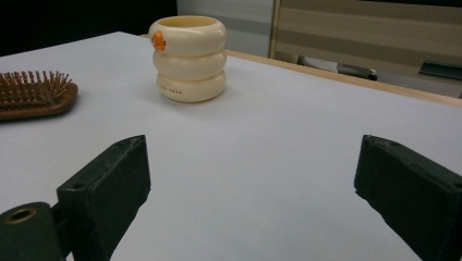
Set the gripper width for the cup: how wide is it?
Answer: 9.7 cm
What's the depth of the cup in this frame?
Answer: 29.4 cm
